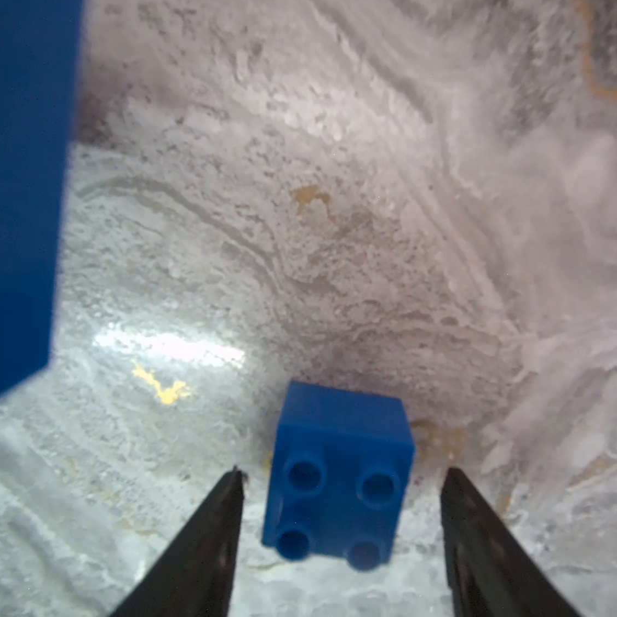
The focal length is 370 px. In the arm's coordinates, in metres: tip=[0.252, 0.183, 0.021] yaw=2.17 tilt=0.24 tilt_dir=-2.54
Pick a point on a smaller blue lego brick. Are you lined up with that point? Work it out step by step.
Smaller blue lego brick: at (342, 460)
Going straight down, the gripper lands at: (339, 491)
Offset right in the picture: about 0.001 m
Offset up in the picture: about 0.016 m
Picture right, in the arm's axes = (cos(yaw), sin(yaw)) = (cos(2.17), sin(2.17)) = (-0.564, 0.826)
Picture up, in the arm's axes = (-sin(yaw), cos(yaw)) = (-0.826, -0.564)
Move = offset right * picture right + offset up * picture up = 0.001 * (-0.564, 0.826) + 0.016 * (-0.826, -0.564) = (-0.014, -0.008) m
Target = tip + move = (0.252, 0.183) + (-0.014, -0.008) = (0.238, 0.175) m
Length of the move = sqrt((-0.014)^2 + (-0.008)^2) = 0.016 m
Lined up (within 0.02 m)? 0.016 < 0.02, so yes
